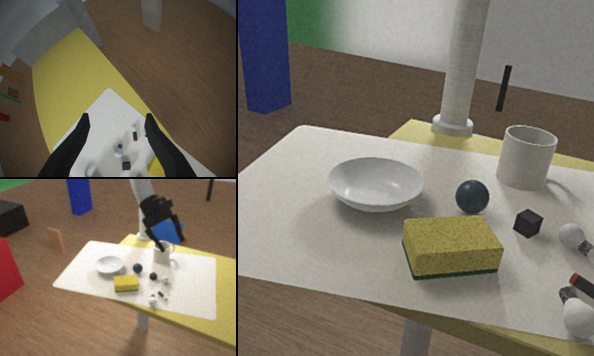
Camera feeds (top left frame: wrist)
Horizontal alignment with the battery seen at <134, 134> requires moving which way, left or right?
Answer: Hmm, right.
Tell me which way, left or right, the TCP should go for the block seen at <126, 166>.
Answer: Right for the block seen at <126, 166>.
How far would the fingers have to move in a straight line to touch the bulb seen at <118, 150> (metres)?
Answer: Estimated at 0.248 metres.
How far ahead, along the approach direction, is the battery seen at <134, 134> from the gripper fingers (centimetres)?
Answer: 14.6 centimetres forward.
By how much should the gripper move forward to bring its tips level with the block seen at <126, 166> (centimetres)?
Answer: Looks like 6.4 centimetres.
